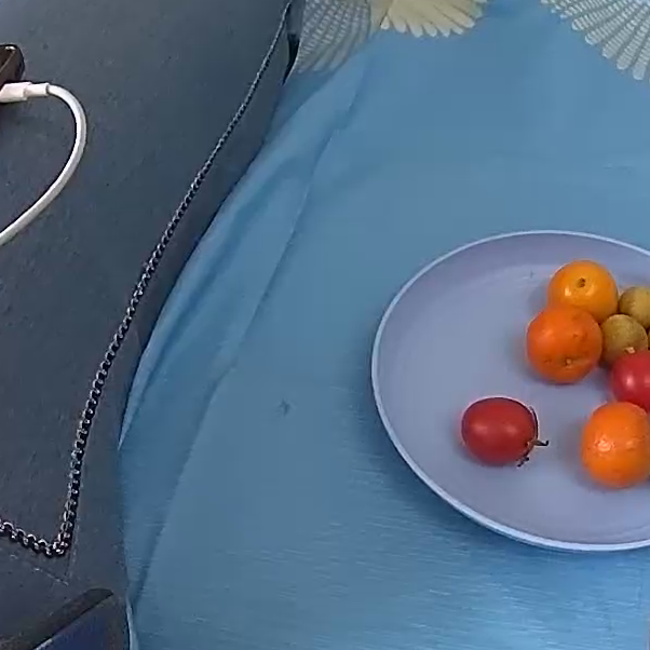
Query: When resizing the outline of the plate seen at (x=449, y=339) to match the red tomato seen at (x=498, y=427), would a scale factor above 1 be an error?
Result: Yes.
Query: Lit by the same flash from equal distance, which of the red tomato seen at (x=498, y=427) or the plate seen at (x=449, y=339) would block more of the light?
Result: The plate.
